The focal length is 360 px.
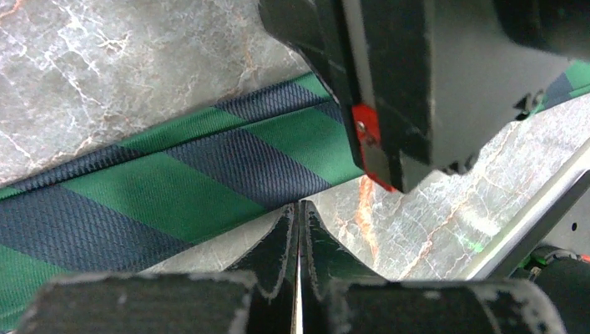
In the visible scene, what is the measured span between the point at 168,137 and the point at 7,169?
48mm

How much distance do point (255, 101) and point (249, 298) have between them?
0.366 feet

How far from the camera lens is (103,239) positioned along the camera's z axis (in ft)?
0.399

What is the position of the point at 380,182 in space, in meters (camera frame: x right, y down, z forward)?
(0.016, 0.003, 0.069)

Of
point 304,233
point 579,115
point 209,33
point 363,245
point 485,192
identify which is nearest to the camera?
point 304,233

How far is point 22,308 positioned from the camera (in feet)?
0.374

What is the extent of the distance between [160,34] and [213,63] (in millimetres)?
20

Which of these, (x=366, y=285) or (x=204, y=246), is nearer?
(x=366, y=285)

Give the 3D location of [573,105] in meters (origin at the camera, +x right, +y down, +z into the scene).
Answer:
(0.183, -0.040, 0.229)

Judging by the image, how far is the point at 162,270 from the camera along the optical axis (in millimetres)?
134

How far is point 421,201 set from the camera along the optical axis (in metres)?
0.184

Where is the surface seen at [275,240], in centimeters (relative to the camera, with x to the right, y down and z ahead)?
(-0.5, 2.0, 10.1)

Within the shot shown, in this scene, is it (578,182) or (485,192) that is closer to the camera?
(485,192)

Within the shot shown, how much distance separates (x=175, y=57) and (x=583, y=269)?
23.5 cm

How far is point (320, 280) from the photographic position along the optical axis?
0.073 meters

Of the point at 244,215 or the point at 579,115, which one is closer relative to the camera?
the point at 244,215

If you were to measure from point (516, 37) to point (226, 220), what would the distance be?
0.114 metres

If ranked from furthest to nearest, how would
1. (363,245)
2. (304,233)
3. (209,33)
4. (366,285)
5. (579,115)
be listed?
(579,115) > (363,245) > (209,33) > (304,233) > (366,285)

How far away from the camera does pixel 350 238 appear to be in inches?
6.60

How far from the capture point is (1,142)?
0.362 feet

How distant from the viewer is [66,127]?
0.383 feet

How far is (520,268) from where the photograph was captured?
0.691 feet

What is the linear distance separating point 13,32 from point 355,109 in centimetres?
10.9
